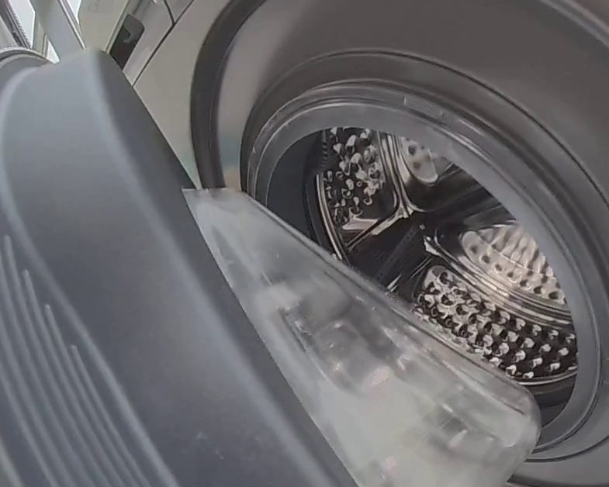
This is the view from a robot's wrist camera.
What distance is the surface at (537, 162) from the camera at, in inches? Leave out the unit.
6.1
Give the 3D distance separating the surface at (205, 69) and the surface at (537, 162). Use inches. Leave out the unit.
8.9
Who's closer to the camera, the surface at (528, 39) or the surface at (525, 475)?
surface at (528, 39)
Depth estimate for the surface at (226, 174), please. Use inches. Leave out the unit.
14.4
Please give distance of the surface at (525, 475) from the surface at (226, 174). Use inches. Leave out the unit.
14.7
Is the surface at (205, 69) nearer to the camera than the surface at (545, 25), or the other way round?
surface at (545, 25)
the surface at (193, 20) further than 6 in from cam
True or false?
true
